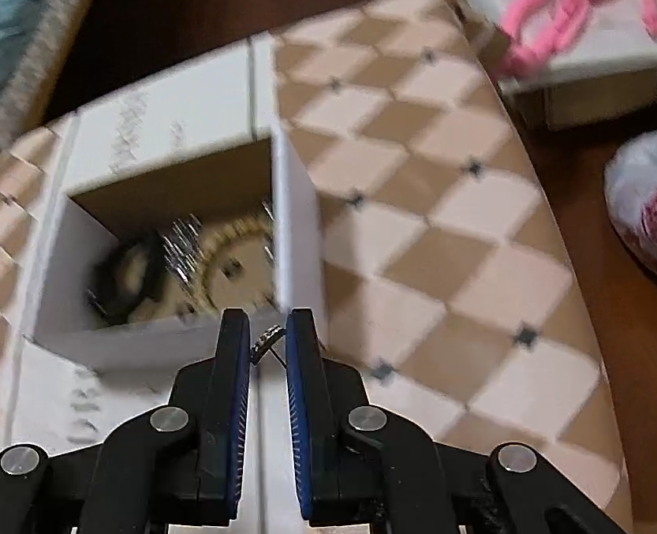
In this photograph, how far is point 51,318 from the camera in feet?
0.941

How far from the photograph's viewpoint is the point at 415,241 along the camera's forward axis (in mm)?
302

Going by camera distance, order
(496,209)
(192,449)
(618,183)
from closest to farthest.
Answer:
(192,449)
(496,209)
(618,183)

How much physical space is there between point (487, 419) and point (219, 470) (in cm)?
20.4

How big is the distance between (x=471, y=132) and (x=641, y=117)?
64.9 centimetres

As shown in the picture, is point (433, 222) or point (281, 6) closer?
point (433, 222)

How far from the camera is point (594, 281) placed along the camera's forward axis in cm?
66.9

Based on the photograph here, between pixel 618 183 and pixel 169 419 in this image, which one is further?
pixel 618 183

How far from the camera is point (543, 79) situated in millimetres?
634

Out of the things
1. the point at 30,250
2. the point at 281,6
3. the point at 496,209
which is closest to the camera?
the point at 496,209

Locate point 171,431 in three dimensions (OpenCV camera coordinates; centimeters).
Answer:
(-2.6, 2.9, 7.7)

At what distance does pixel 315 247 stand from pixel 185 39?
1288mm

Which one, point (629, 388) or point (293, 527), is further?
point (629, 388)

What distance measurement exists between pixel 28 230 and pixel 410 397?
395 millimetres

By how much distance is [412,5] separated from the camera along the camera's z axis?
1.334 feet

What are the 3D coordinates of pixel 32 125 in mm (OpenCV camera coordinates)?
(-504, -232, 696)

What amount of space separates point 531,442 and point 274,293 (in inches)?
7.05

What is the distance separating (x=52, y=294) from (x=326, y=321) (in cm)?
18.4

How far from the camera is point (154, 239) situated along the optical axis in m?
0.344

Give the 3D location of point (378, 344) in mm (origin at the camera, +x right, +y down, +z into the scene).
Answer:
(29, 45, 280)

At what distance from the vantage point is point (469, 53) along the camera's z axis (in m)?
0.363

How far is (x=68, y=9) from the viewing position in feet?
2.609

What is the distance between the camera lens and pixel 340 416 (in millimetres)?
87
